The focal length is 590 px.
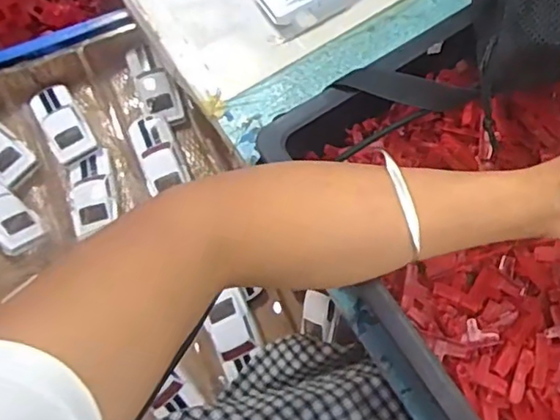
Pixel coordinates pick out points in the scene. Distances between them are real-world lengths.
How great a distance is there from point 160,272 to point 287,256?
0.078 m

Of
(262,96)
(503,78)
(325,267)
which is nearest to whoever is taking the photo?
(325,267)

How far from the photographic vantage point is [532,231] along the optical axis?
15.03 inches

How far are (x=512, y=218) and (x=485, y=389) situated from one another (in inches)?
5.12

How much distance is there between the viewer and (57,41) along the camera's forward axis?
2.756 ft

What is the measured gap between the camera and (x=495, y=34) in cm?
41.9

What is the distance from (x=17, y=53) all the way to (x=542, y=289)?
28.13 inches

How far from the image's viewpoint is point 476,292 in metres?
0.456

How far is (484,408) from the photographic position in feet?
1.362

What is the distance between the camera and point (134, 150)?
2.634ft

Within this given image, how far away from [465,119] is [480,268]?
12.7 cm

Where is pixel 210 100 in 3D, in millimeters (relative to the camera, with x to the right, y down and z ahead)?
(-62, -103, 560)

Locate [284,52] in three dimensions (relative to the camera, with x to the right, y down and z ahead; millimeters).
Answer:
(6, -155, 574)

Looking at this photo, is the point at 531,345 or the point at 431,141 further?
the point at 431,141

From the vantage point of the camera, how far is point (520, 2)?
405 mm

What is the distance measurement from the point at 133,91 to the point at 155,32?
290 mm

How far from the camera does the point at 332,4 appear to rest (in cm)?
57.7

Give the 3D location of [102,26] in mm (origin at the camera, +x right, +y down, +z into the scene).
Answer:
(-241, -257, 848)

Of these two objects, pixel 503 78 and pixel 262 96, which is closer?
pixel 503 78

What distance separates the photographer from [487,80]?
42.5 cm

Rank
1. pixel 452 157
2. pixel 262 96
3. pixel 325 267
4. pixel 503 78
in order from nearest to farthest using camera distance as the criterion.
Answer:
pixel 325 267 < pixel 503 78 < pixel 452 157 < pixel 262 96

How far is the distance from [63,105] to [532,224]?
659 mm
